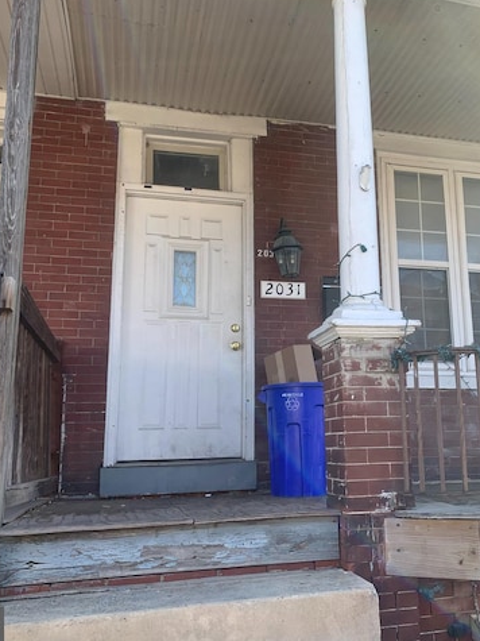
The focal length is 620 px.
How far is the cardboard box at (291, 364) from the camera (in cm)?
389.5
